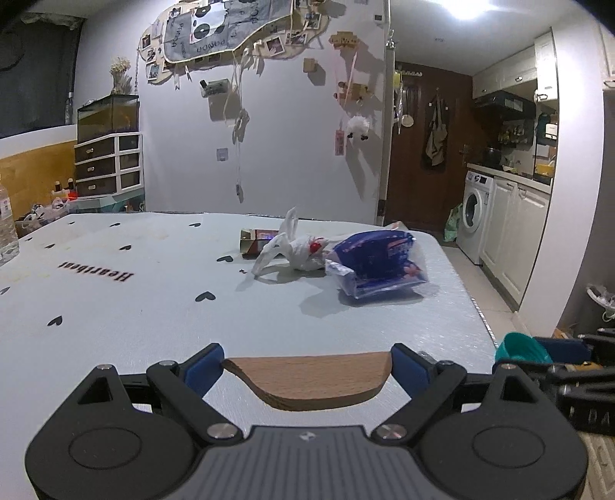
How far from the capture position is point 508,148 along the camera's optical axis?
2.294 meters

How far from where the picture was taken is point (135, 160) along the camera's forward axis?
115.4 centimetres

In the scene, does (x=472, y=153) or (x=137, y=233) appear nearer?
(x=137, y=233)

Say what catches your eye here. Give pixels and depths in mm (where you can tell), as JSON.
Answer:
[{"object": "small brown carton", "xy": [256, 240]}, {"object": "crumpled white plastic bag", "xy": [292, 250], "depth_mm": 398}, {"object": "washing machine", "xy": [475, 215], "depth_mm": 2328}, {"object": "blue plastic packet", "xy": [379, 265], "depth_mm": 368}, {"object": "white heart-print table", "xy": [135, 308], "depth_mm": 311}]

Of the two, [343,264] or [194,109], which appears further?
[194,109]

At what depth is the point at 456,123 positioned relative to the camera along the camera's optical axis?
8.274ft

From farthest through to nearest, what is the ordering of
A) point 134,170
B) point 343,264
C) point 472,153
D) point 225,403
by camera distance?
point 472,153
point 134,170
point 343,264
point 225,403

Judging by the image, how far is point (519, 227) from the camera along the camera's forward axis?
5.226 ft

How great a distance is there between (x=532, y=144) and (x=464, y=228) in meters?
1.174

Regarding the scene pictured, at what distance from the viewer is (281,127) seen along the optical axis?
3.405 feet

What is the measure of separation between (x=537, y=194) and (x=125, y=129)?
2363mm

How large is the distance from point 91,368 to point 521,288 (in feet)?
6.934

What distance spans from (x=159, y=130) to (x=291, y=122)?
66.6 cm

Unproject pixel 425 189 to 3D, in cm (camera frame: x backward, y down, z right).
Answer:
(-290.5, -103.0, 131.2)

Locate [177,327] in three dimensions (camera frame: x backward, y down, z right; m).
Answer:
(-0.286, 0.049, -0.141)

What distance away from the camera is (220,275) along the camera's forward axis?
1.297ft

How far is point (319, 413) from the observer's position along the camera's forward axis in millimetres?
199

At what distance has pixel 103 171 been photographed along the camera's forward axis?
102.5 cm
